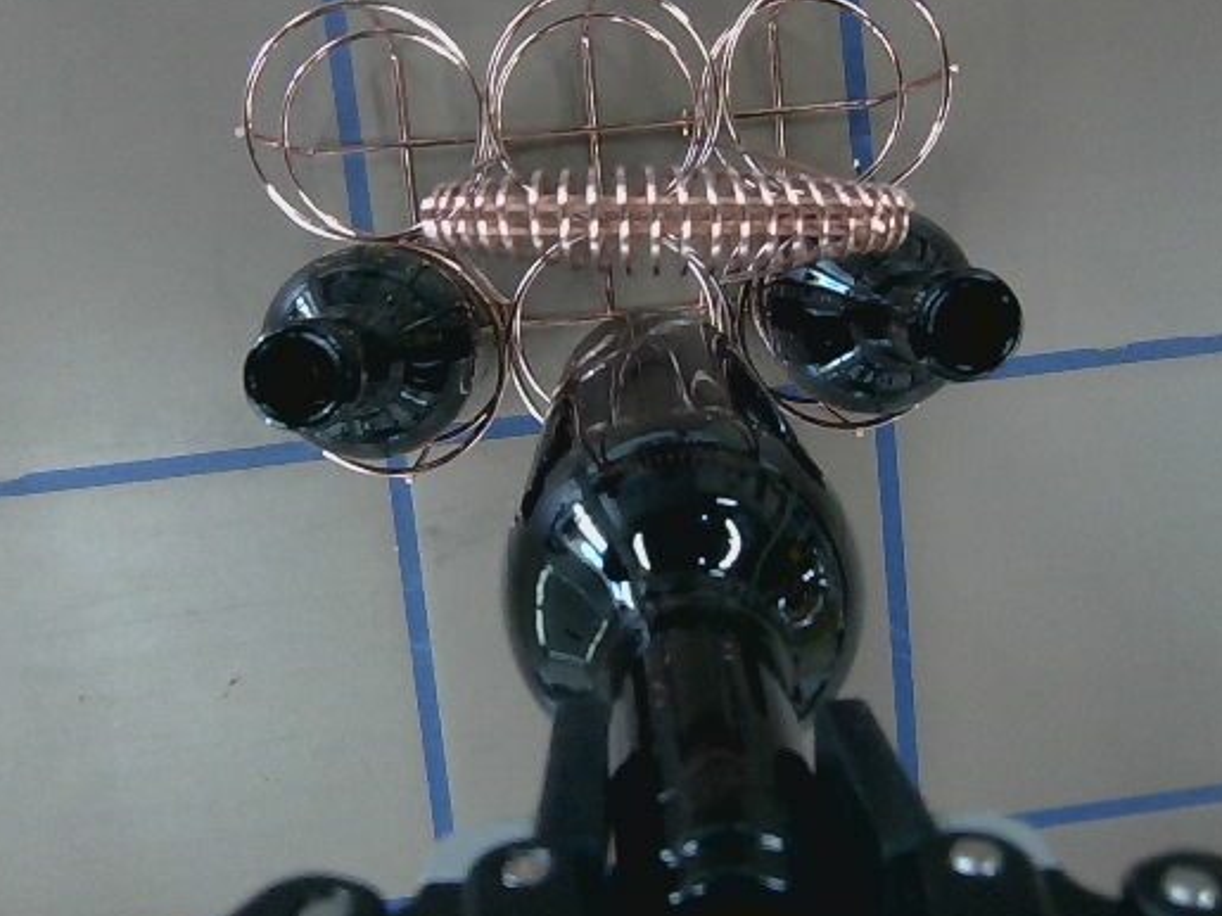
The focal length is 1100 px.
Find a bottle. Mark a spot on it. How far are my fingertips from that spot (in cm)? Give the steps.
Where the fingertips would meet: at (715, 768), depth: about 16.0 cm
Bottle: at (359, 364), depth: about 27.4 cm
Ahead = object depth - fingertip depth = 27.4 - 16.0 = 11.4 cm
Right of the fingertips: about -8.1 cm
Down from the fingertips: about -5.8 cm
Straight-line distance = sqrt(ahead^2 + right^2 + down^2) = sqrt(11.4^2 + (-8.1)^2 + (-5.8)^2) = 15.1 cm
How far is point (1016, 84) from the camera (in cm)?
52.3
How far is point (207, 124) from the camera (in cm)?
50.3
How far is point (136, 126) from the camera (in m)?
0.502
